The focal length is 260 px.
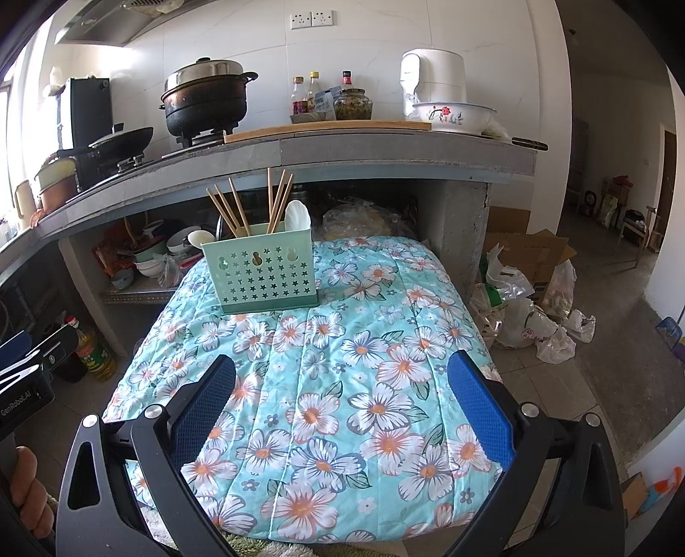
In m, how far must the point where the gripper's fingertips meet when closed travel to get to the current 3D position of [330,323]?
0.283

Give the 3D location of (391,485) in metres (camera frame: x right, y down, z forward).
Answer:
(0.051, 0.198, 0.199)

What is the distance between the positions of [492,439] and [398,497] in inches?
7.85

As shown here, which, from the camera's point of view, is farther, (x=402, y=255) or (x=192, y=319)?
(x=402, y=255)

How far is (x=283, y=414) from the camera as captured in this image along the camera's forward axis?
287 mm

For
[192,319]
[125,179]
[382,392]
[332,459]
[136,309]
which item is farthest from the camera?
[136,309]

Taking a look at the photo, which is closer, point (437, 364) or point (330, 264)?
point (437, 364)

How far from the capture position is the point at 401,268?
0.533m

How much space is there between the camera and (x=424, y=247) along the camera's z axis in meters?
0.626

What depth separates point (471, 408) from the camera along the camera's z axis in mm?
82

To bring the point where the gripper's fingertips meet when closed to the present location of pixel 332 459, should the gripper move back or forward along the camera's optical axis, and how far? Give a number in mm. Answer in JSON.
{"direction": "forward", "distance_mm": 104}

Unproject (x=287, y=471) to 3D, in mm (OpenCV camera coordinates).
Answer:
(-55, 196, 219)

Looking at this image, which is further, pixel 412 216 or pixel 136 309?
pixel 136 309

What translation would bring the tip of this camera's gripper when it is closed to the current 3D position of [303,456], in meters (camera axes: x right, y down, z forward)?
(-0.040, 0.150, 0.109)

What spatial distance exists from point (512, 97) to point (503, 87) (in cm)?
6.4

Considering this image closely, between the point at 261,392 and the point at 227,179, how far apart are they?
1.435 ft

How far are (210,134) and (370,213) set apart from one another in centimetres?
57.9

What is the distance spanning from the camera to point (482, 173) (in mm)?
538

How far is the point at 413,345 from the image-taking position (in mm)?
355

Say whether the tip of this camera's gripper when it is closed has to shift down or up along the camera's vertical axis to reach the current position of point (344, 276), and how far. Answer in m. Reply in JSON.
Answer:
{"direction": "up", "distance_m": 0.049}

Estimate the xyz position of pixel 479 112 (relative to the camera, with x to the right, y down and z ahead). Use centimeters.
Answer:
(31.8, -38.8, 44.6)

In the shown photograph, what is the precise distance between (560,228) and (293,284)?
165.2 cm

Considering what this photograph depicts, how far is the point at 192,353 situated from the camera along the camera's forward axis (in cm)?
36.7

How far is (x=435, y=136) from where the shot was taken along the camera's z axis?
461 millimetres

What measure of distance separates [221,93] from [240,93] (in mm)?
79

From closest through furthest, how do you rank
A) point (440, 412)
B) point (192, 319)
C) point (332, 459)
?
point (332, 459)
point (440, 412)
point (192, 319)

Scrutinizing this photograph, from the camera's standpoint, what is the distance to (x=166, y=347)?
1.223 feet
